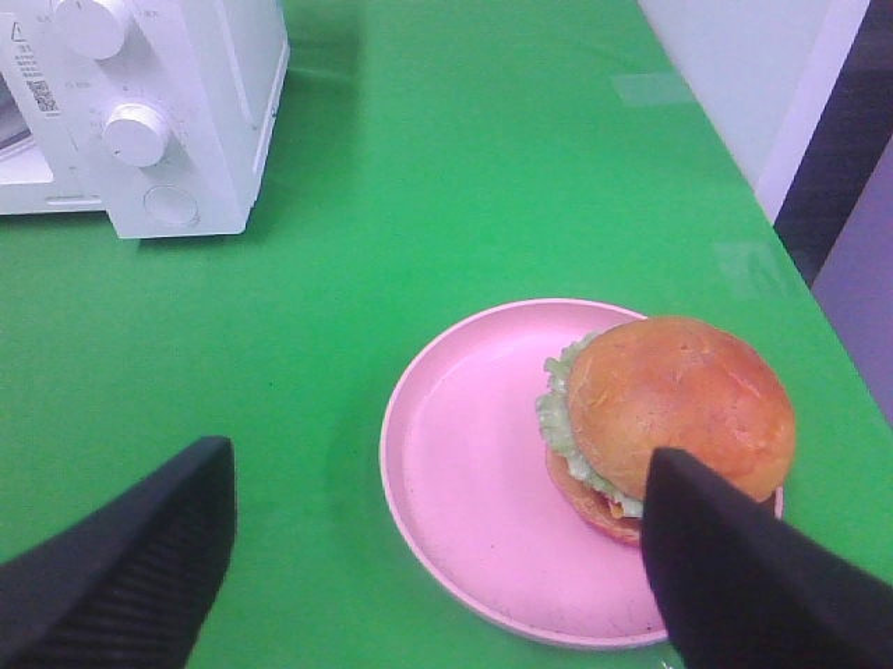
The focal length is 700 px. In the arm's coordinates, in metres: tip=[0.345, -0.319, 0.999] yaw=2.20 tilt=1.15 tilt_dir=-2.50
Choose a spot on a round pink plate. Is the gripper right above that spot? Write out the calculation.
Round pink plate: pixel (461, 481)
Where the gripper would land: below the image
Error right in the image ≈ 0.009 m
Error up in the image ≈ 0.145 m
Image right, in the arm's axes = (cos(yaw), sin(yaw)) = (cos(2.20), sin(2.20)) = (-0.589, 0.808)
Image up, in the arm's axes = (-sin(yaw), cos(yaw)) = (-0.808, -0.589)
Move = error right × image right + error up × image up = 0.009 × (-0.589, 0.808) + 0.145 × (-0.808, -0.589) = (-0.122, -0.078) m
Goal = tip + move = (0.345, -0.319) + (-0.122, -0.078) = (0.223, -0.397) m
Distance to move = √((-0.122)² + (-0.078)²) = 0.145 m
Lined up (within 0.02 m)? 0.145 ≥ 0.02, so no
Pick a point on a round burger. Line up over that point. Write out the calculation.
Round burger: pixel (669, 420)
Where the gripper would land: below the image
Error right in the image ≈ 0.099 m
Error up in the image ≈ 0.119 m
Image right, in the arm's axes = (cos(yaw), sin(yaw)) = (cos(2.20), sin(2.20)) = (-0.589, 0.808)
Image up, in the arm's axes = (-sin(yaw), cos(yaw)) = (-0.808, -0.589)
Move = error right × image right + error up × image up = 0.099 × (-0.589, 0.808) + 0.119 × (-0.808, -0.589) = (-0.154, 0.010) m
Goal = tip + move = (0.345, -0.319) + (-0.154, 0.010) = (0.191, -0.309) m
Distance to move = √((-0.154)² + 0.010²) = 0.154 m
Already lined up (within 0.02 m)? 0.154 ≥ 0.02, so no
